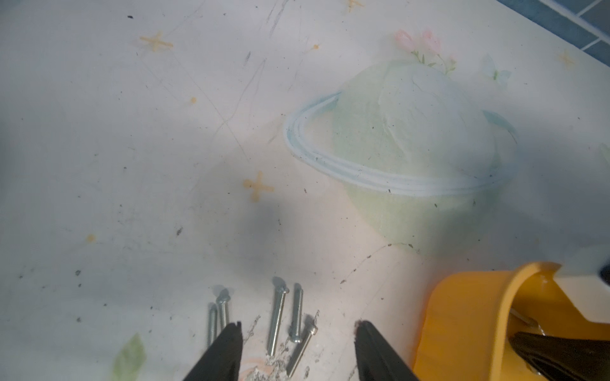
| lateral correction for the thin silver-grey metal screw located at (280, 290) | Left |
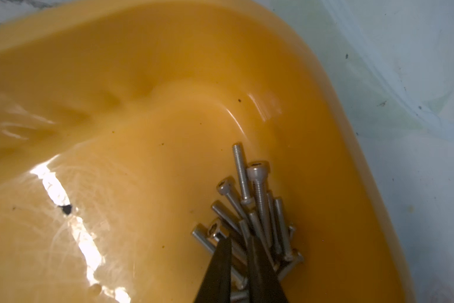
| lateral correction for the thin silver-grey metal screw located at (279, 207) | Right |
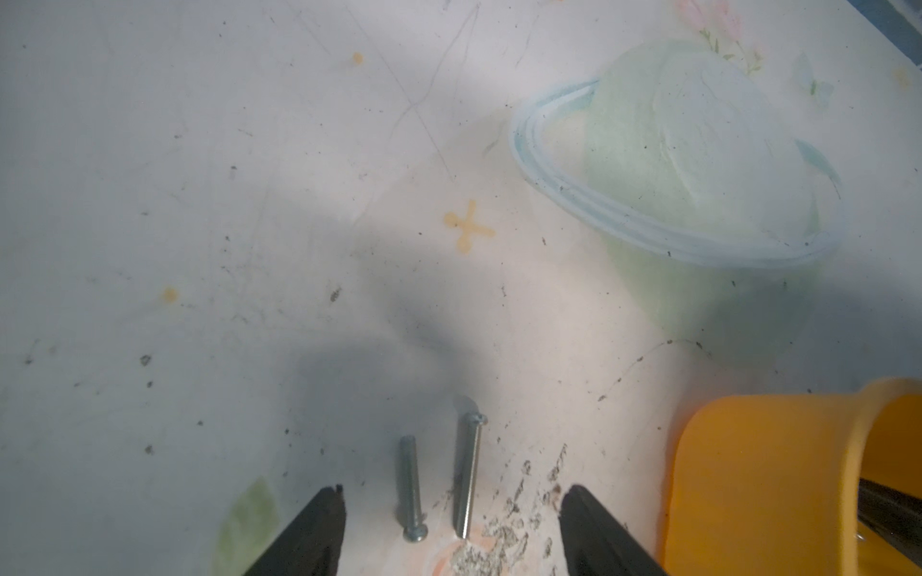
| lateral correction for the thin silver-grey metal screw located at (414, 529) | Left |
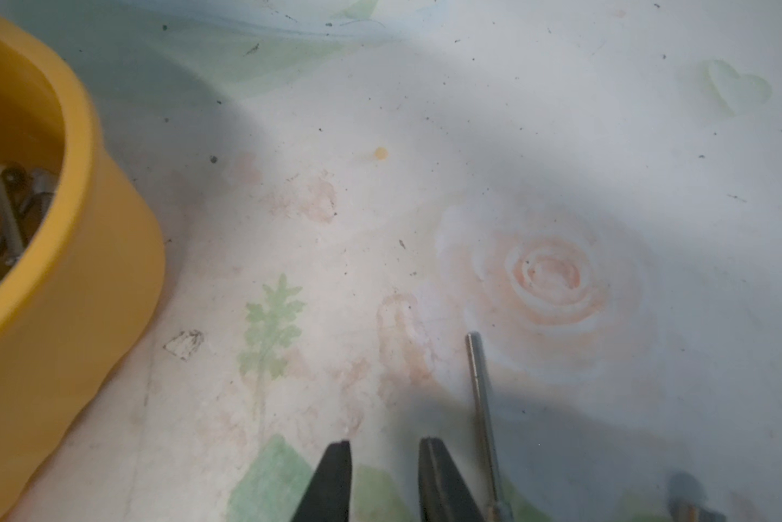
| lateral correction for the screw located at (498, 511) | Right |
